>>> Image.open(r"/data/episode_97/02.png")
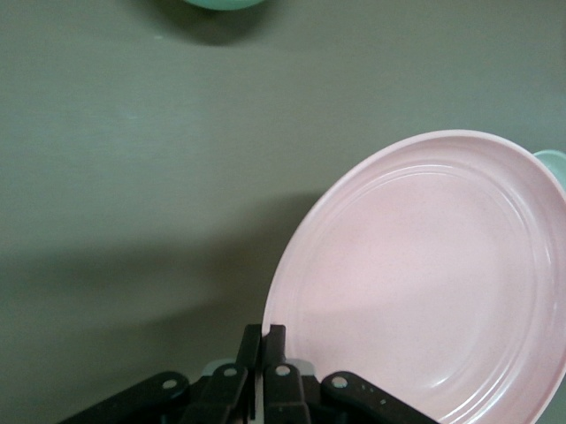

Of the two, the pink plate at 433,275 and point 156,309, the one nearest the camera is the pink plate at 433,275.
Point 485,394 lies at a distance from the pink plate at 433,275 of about 8 centimeters.
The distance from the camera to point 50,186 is 22 centimeters.
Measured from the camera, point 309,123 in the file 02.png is 30 centimeters away.
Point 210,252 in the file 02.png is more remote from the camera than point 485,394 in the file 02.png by 7 centimeters.
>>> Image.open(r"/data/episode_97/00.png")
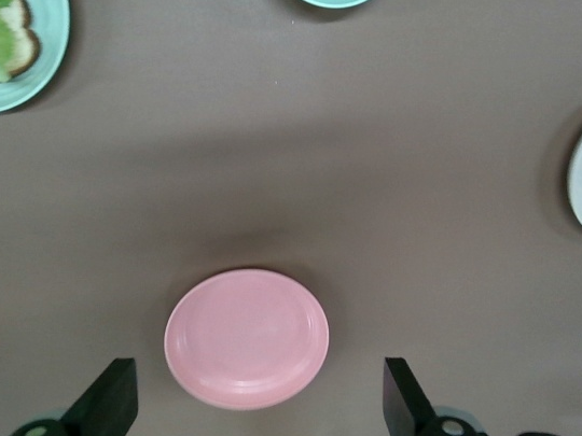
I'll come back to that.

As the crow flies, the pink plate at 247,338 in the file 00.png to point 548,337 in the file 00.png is 42 centimeters.
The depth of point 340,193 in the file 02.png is 14 centimeters.
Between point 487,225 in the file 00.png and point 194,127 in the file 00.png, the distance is 37 centimeters.
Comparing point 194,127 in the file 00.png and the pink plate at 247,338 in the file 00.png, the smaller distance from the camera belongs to point 194,127 in the file 00.png.
